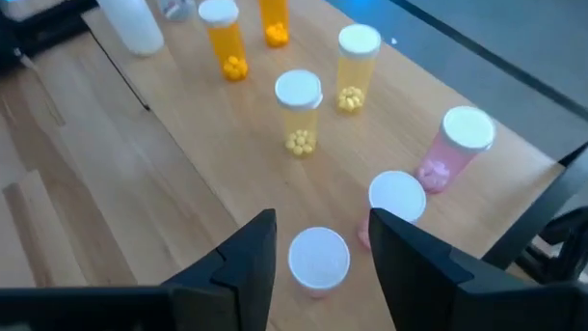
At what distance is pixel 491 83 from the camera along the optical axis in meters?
1.542

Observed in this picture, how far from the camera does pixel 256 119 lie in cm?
24.4

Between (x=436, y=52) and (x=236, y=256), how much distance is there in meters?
1.860

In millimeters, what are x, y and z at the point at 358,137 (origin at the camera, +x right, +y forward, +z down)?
(48, 232, -21)

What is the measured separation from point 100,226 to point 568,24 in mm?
2378

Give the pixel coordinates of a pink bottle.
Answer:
(319, 262)

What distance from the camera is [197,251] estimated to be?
0.343 metres

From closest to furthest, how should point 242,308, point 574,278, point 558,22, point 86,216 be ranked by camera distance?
point 242,308, point 574,278, point 86,216, point 558,22

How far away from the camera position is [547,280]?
0.301m

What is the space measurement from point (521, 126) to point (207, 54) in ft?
5.272

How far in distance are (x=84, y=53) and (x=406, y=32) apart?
1648 millimetres

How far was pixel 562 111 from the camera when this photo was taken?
145.6cm

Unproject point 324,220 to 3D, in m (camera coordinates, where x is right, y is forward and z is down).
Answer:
(0.020, 0.204, 0.036)

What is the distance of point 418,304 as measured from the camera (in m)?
0.072

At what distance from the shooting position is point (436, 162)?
18.6 cm

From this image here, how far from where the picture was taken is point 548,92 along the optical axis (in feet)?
4.936

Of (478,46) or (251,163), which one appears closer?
(251,163)
